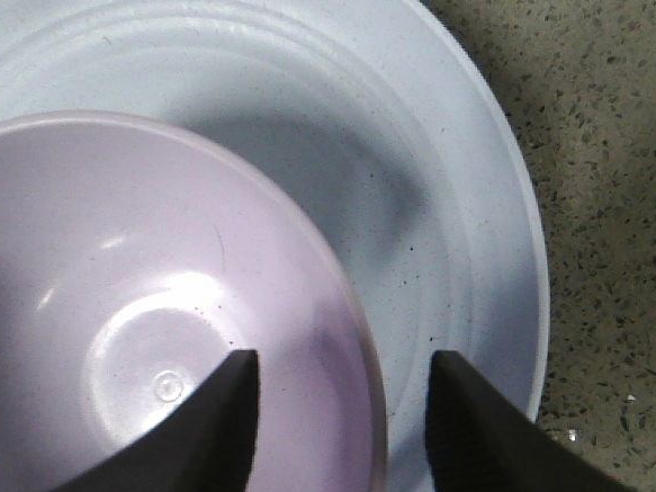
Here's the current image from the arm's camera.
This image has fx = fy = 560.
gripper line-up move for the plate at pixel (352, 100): right by 0.1 in, then up by 2.1 in
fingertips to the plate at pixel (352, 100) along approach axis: 2.9 in
